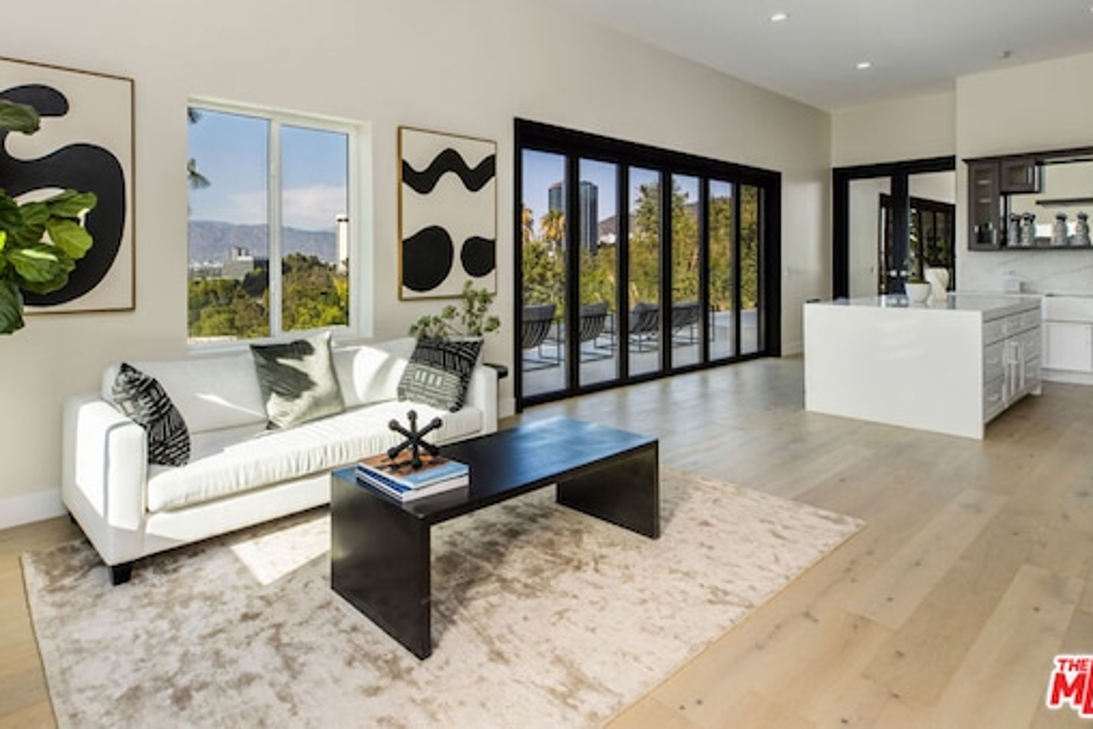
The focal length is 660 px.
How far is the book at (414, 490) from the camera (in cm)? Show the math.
Edge pixels: (356, 477), (468, 478)
Actual span ≈ 39.5 cm
Span in pixels = √((468 − 356)² + (478 − 477)²) = 112 px
Depth = focal length × actual span ÷ span in pixels = 660 × 39.5 ÷ 112 = 232.8 cm
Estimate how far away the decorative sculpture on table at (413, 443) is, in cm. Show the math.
Edge pixels: (413, 410), (413, 469)
Actual span ≈ 22.0 cm
Span in pixels = 469 − 410 = 59 px
Depth = focal length × actual span ÷ span in pixels = 660 × 22.0 ÷ 59 = 246.1 cm
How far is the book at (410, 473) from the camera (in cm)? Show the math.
Edge pixels: (356, 472), (468, 472)
Actual span ≈ 40.5 cm
Span in pixels = 468 − 356 = 112 px
Depth = focal length × actual span ÷ span in pixels = 660 × 40.5 ÷ 112 = 238.7 cm
